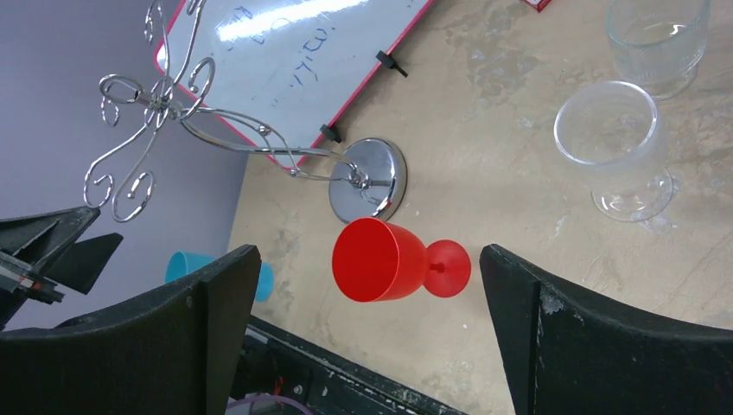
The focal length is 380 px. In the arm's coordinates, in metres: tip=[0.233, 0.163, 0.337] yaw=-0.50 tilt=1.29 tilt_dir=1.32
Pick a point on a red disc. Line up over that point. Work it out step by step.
Red disc: pixel (449, 258)
Spot straight below the gripper: (570, 300)
Offset right in the image ≈ -0.134 m
Offset up in the image ≈ 0.059 m
Image right, in the arm's axes = (cos(yaw), sin(yaw)) = (cos(-0.50), sin(-0.50)) = (0.878, -0.479)
Image up, in the arm's axes = (-sin(yaw), cos(yaw)) = (0.479, 0.878)
Move = offset right * image right + offset up * image up = -0.134 * (0.878, -0.479) + 0.059 * (0.479, 0.878) = (-0.089, 0.116) m
Goal = tip + move = (0.233, 0.163) + (-0.089, 0.116) = (0.144, 0.279) m
Length of the move = sqrt((-0.089)^2 + 0.116^2) = 0.146 m
Already lined up (within 0.02 m)? 0.146 >= 0.02, so no
